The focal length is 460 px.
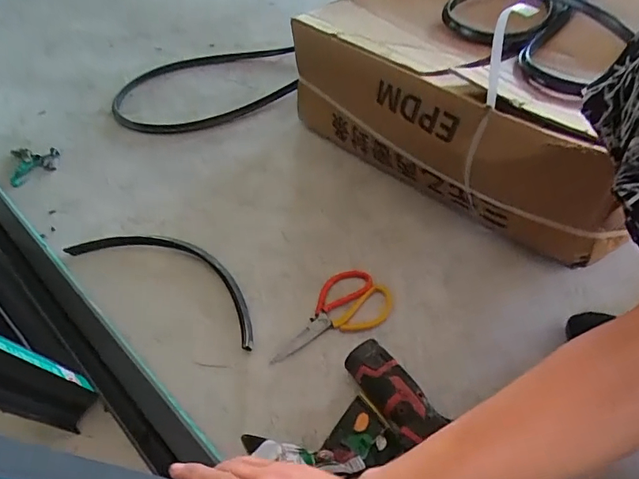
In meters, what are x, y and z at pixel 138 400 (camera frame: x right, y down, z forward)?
(-0.219, 0.194, 0.536)

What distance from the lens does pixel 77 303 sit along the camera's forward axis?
2.038 ft

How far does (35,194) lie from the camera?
0.891 meters

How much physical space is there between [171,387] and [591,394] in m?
0.468

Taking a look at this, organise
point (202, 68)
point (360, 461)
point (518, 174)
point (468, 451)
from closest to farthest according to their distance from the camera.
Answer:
1. point (468, 451)
2. point (360, 461)
3. point (518, 174)
4. point (202, 68)

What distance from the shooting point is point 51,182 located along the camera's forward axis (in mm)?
924

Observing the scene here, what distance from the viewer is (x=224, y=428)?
554 mm

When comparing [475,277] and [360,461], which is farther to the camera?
[475,277]

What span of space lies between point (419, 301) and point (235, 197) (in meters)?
0.380

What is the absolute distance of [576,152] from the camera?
575mm

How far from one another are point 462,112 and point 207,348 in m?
0.482

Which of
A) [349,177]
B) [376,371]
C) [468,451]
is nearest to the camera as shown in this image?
[468,451]

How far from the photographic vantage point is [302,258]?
750mm

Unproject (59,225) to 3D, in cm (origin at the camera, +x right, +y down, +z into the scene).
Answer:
(-48.4, -2.6, 81.5)

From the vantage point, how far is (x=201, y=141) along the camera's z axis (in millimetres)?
1002

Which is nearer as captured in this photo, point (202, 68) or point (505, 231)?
point (505, 231)

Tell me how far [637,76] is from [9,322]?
753mm

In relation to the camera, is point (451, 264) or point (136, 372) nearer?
point (136, 372)

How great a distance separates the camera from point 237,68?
118.2 cm

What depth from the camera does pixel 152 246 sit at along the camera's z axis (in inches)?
30.40

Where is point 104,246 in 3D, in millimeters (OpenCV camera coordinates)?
(-375, 12, 770)

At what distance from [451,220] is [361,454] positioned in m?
0.416

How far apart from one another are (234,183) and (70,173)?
36.8 cm
